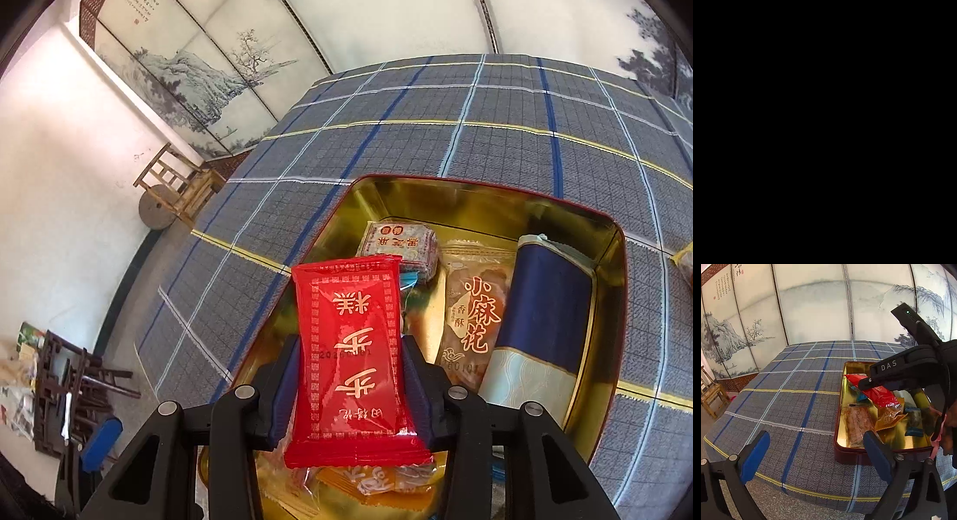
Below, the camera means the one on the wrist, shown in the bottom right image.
- how much farther the surface at (x=799, y=426) is than the surface at (x=771, y=475): 7.9 cm
- which nearer the surface at (x=917, y=410) vs the surface at (x=764, y=352): the surface at (x=917, y=410)
- farther from lens, the surface at (x=846, y=301) or the surface at (x=791, y=419): the surface at (x=846, y=301)
- measured depth of the plaid tablecloth near (x=788, y=406): 26.4 cm
- estimated depth of the surface at (x=881, y=323): 68.5 cm
